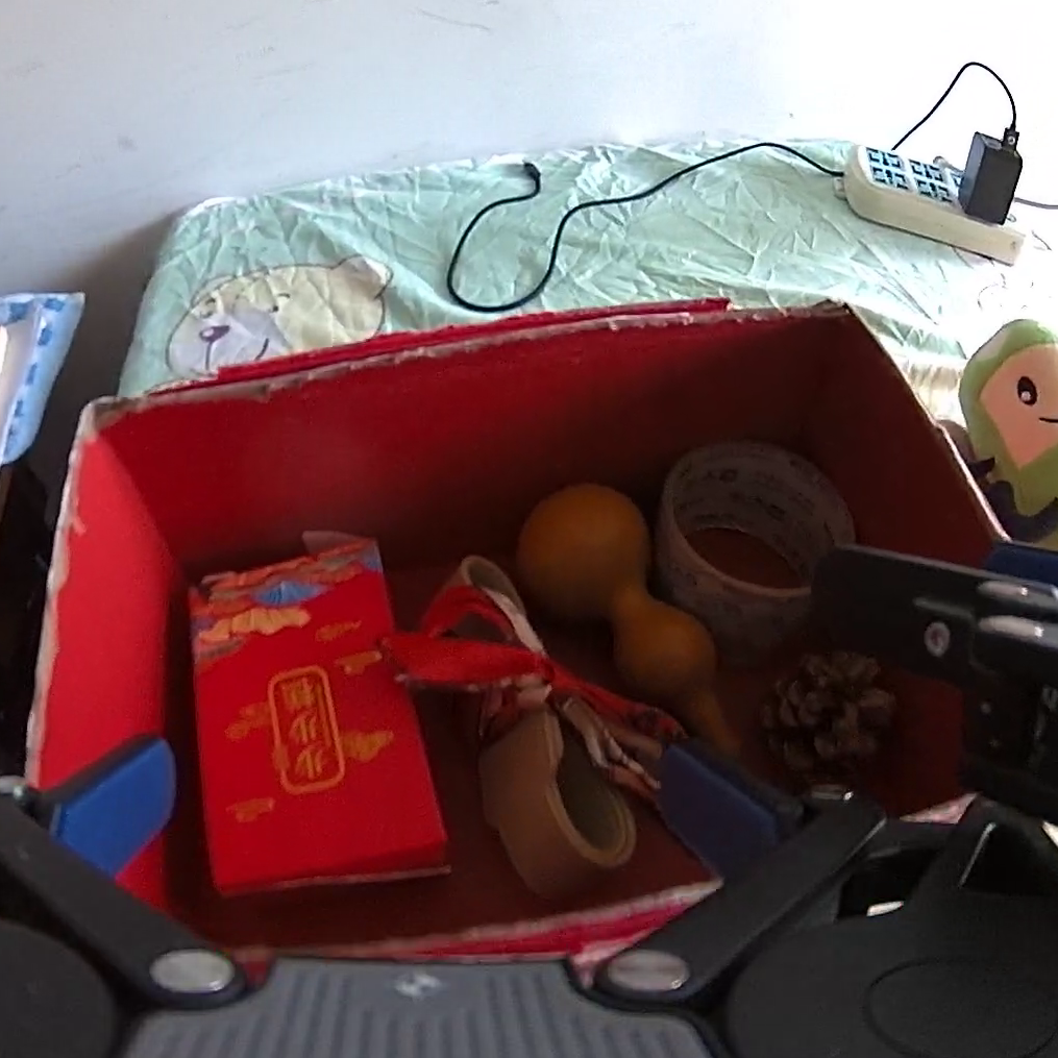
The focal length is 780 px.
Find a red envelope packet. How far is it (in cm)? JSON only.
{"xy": [317, 751], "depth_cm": 25.3}
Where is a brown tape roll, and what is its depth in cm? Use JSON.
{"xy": [560, 818], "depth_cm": 23.4}
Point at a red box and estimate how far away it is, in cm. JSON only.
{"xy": [108, 593], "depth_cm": 23.9}
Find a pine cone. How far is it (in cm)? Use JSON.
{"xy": [828, 717], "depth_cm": 24.7}
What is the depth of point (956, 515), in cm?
20.9
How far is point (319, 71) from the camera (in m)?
0.49
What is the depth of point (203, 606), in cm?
29.0
